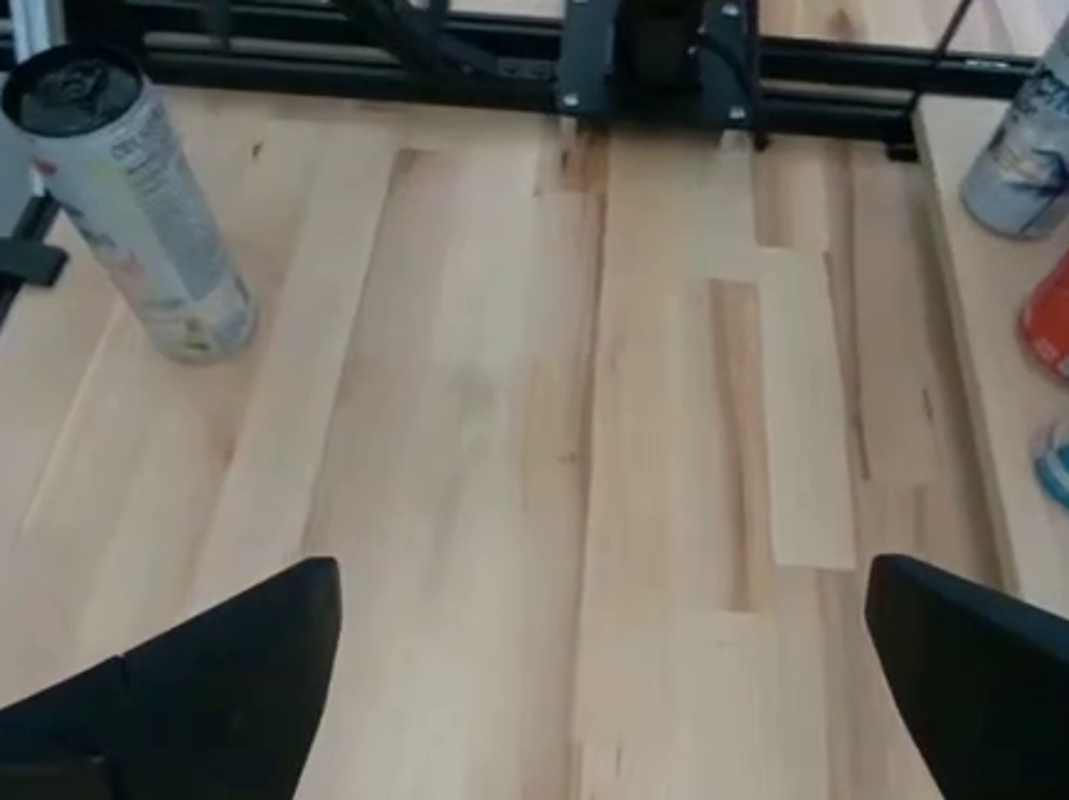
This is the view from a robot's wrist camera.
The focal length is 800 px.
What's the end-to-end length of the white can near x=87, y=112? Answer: 158 mm
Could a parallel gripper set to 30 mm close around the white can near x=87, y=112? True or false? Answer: false
